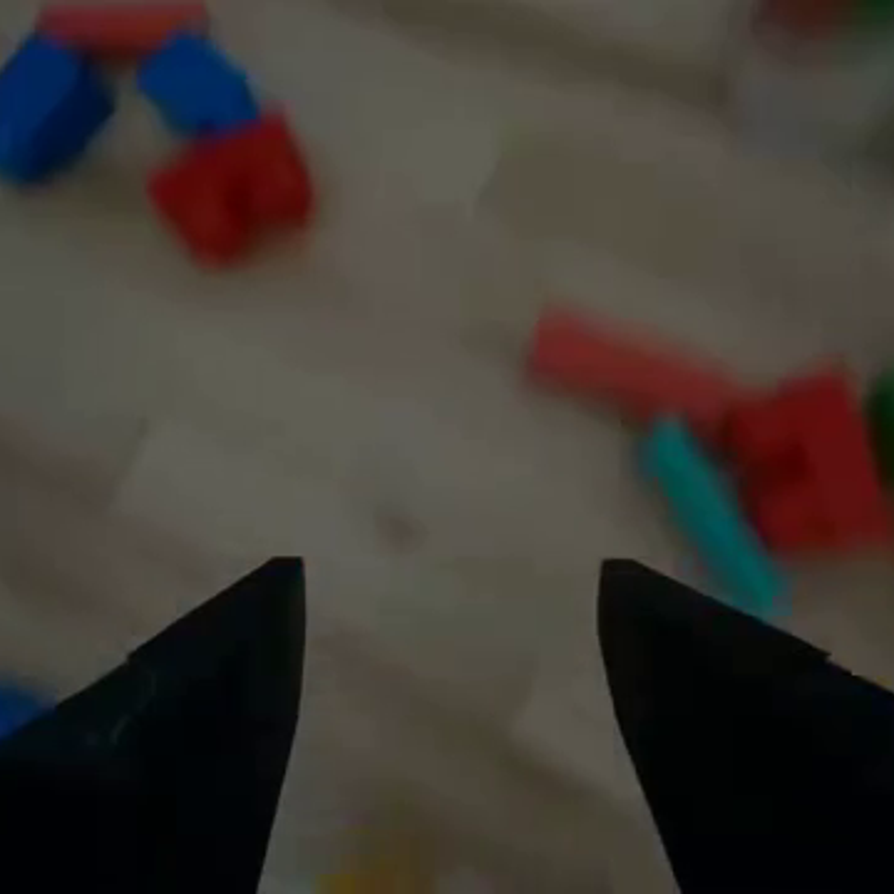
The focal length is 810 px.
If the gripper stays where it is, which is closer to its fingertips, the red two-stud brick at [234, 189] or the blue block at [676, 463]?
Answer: The blue block
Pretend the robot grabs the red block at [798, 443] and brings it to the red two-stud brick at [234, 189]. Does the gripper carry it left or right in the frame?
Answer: Left
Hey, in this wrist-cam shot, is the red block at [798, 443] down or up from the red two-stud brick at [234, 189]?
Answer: Down
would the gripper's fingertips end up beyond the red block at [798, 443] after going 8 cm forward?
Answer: No
